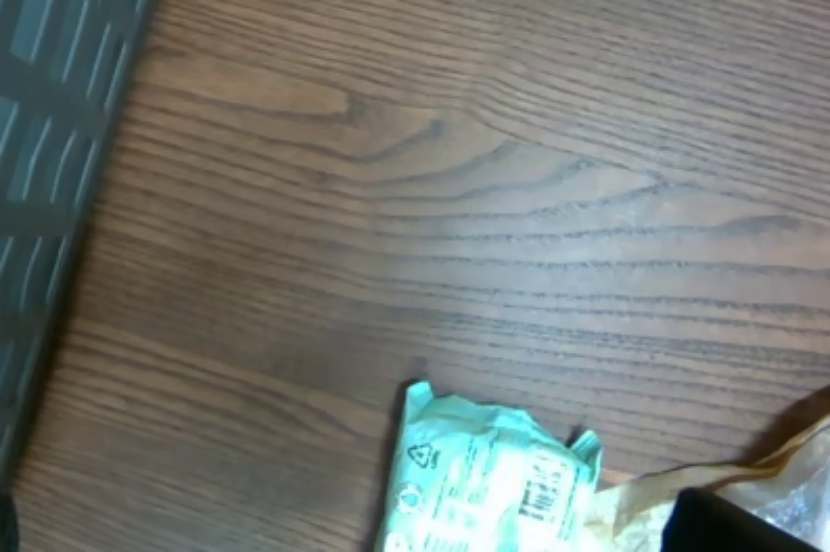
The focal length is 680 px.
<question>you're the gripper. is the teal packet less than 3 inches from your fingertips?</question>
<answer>Nope</answer>
